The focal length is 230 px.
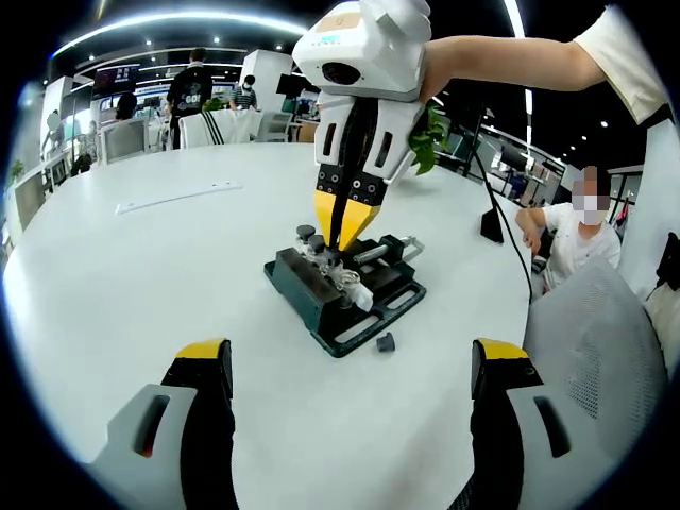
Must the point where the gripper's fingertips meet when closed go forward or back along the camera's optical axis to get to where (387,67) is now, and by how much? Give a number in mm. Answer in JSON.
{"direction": "back", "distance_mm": 26}

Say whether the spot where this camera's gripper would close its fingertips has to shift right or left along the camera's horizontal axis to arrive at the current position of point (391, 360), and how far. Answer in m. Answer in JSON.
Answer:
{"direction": "right", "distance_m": 0.036}

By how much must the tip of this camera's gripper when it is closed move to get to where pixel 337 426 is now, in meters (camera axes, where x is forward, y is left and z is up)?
(0.006, 0.011, -0.070)

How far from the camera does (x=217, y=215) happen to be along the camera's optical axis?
1.095ft

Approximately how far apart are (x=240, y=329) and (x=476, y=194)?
4.092ft

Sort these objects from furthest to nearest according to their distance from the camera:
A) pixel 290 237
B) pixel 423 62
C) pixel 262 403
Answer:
pixel 290 237, pixel 262 403, pixel 423 62

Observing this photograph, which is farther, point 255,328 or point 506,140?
point 506,140

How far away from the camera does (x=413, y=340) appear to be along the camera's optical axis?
206mm

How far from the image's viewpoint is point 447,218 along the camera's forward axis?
0.562 metres

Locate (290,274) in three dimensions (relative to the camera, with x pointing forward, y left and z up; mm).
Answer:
(198, 52, -26)

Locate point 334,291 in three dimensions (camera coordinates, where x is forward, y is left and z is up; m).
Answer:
(0.182, 0.011, -0.037)

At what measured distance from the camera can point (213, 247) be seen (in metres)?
0.262

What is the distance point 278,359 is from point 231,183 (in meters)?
0.442

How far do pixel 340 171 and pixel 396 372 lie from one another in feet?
0.577

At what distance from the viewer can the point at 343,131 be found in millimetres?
160

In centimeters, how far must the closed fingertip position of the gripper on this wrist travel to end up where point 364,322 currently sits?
10.2

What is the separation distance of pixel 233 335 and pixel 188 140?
987 millimetres

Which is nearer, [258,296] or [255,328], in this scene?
[255,328]

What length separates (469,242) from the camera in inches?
18.04

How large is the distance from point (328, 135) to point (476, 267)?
349 millimetres

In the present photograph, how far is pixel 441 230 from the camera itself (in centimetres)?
48.0

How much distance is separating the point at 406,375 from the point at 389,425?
5.2 centimetres

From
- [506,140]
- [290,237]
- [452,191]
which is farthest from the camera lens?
[506,140]

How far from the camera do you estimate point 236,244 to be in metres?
0.278

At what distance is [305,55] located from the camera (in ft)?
0.291

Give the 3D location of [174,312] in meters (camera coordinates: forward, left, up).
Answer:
(0.163, 0.167, -0.064)

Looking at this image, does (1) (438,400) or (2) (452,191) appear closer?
(1) (438,400)
